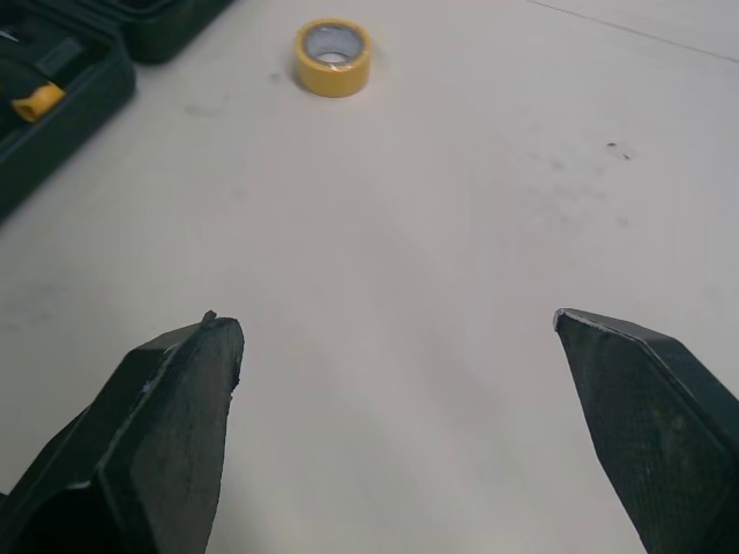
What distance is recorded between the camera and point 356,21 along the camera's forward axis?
294mm

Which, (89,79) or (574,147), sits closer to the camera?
(89,79)

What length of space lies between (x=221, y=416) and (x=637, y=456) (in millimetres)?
72

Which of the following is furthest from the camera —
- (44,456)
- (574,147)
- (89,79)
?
(574,147)

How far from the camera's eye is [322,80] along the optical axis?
0.850 feet

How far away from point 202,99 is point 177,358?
22.8 centimetres

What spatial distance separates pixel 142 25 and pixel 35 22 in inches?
2.15

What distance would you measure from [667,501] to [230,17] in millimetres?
323

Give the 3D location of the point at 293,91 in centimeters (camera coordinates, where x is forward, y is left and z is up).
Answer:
(26.5, 4.4, 10.9)

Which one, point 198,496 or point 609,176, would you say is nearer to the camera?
point 198,496

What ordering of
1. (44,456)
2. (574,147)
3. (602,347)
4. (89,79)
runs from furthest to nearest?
(574,147) > (89,79) > (602,347) > (44,456)

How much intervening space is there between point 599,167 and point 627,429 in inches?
8.95

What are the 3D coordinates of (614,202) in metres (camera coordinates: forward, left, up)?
(0.252, -0.138, 0.042)

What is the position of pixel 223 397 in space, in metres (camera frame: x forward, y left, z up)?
(0.088, 0.028, -0.023)

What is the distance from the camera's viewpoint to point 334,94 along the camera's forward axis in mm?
263

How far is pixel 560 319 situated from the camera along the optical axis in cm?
10.2

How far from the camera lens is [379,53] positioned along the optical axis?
0.283 m

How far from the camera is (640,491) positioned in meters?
0.071

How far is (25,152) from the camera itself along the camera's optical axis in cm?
20.5

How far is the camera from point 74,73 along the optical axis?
23.7cm

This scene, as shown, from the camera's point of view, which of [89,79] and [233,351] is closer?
[233,351]

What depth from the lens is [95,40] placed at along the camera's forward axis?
23.7 centimetres
